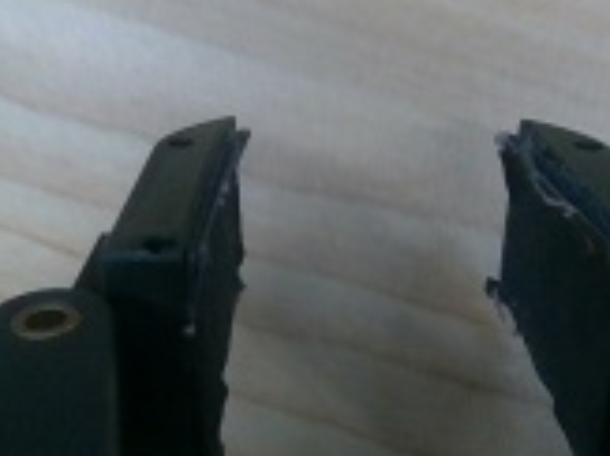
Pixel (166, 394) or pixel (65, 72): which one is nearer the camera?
Pixel (166, 394)
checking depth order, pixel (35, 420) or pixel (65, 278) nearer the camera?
Pixel (35, 420)
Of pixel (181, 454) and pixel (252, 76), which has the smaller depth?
Pixel (181, 454)
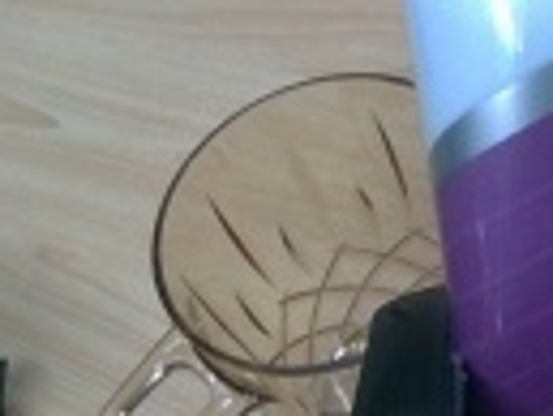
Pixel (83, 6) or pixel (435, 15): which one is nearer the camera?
Pixel (435, 15)
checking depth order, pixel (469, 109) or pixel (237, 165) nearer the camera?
Pixel (469, 109)
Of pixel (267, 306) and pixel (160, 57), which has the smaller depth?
Pixel (267, 306)
